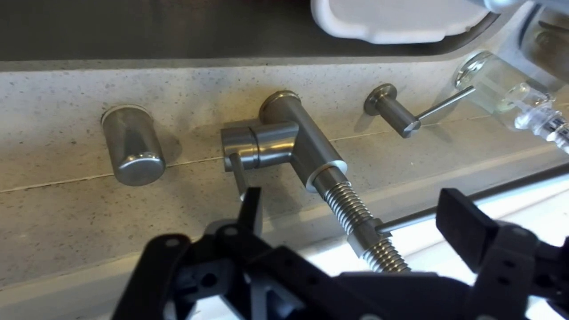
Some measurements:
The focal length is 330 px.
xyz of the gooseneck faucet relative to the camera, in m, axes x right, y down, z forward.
(0.031, -0.008, 0.323)
